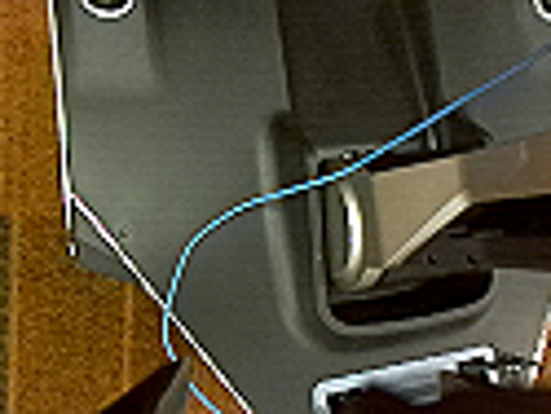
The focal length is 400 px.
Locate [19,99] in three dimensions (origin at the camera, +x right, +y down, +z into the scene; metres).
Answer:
(-0.399, -0.169, 0.593)

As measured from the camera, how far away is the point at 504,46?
0.514 metres

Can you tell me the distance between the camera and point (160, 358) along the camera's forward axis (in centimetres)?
67.4

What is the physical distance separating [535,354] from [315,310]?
0.295 m

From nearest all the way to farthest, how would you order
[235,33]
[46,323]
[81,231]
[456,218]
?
[456,218], [81,231], [235,33], [46,323]

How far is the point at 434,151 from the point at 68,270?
1.841ft

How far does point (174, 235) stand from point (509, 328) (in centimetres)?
40.5

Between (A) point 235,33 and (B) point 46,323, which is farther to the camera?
(B) point 46,323

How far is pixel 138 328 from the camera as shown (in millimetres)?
661

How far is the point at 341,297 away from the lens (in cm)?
43.4

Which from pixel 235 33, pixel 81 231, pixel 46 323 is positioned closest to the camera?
pixel 81 231

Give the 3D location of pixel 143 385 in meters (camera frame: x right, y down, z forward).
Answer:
(-0.037, 0.050, 0.110)

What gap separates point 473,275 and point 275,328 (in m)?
0.239

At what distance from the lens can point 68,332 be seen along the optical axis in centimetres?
62.9

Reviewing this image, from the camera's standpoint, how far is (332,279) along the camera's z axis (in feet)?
1.284

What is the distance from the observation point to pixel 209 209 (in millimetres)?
392

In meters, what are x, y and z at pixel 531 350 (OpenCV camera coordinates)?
(0.303, 0.171, 0.504)

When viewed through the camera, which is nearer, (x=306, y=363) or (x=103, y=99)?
(x=103, y=99)

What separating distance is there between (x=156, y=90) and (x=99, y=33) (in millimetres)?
74

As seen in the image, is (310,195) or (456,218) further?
(310,195)

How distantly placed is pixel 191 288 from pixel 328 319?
0.135 metres

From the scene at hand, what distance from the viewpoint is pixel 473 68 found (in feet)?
1.636

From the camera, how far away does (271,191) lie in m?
0.403
